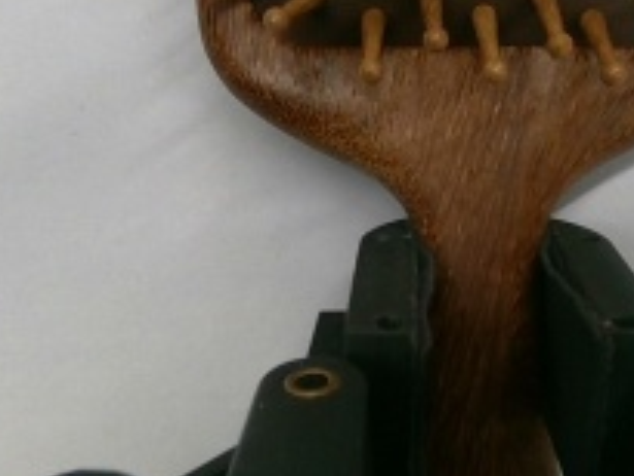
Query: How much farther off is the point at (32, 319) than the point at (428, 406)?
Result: The gap is 1.6 inches.
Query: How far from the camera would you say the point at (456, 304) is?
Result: I'd estimate 3.2 inches.
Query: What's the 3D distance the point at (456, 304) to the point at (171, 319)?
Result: ~2.1 inches
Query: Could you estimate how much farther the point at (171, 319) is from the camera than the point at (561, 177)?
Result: 1.4 inches farther.
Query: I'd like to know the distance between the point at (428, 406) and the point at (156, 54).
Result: 3.0 inches
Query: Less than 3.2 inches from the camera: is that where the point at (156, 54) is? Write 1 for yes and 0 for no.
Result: 0
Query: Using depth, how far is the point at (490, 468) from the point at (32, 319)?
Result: Around 3.2 inches, point to point.
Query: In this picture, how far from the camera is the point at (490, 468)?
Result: That's 3.1 inches.
